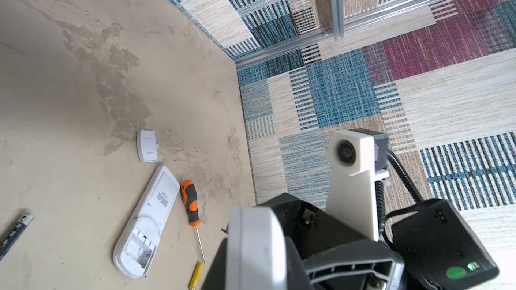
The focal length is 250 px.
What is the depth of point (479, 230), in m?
0.619
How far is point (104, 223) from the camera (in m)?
0.308
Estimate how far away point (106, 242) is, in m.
0.304
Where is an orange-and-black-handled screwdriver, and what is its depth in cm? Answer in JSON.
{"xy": [188, 188], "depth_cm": 45.1}
